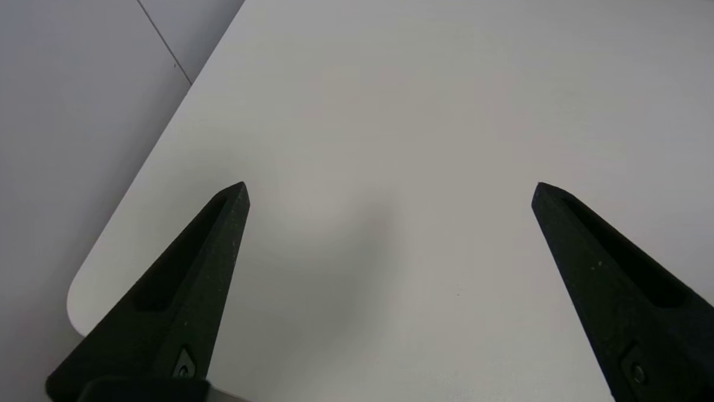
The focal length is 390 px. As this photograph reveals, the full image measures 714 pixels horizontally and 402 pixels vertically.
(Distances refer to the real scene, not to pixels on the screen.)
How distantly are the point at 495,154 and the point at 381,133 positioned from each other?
79mm

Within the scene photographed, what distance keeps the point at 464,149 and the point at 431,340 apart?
4.99 inches

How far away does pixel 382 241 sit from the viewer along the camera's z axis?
237mm

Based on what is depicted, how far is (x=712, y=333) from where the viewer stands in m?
0.07

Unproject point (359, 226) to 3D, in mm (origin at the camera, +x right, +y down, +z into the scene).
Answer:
(2, 16, 241)

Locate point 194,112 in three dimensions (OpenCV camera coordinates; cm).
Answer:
(-11.8, -6.4, 28.0)

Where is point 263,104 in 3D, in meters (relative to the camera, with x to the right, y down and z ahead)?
(-0.068, -0.070, 0.281)

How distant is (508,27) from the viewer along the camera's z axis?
0.997ft

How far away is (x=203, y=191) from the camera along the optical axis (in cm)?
25.4

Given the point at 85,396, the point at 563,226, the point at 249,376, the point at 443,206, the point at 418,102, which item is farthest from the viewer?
the point at 418,102

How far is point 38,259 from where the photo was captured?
226mm

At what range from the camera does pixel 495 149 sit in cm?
26.0

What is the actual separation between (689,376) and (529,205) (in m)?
0.19

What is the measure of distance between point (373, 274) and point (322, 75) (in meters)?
0.15

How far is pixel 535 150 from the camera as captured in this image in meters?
0.26

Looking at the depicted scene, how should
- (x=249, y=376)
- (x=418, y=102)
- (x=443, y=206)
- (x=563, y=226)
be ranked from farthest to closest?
(x=418, y=102) → (x=443, y=206) → (x=249, y=376) → (x=563, y=226)

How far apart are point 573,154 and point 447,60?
0.374 ft

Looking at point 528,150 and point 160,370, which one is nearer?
point 160,370

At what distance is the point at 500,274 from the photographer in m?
0.23

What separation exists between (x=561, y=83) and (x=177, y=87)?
0.29 metres

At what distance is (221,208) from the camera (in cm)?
10.6

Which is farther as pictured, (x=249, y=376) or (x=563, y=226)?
(x=249, y=376)

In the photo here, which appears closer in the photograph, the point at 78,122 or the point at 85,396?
the point at 85,396
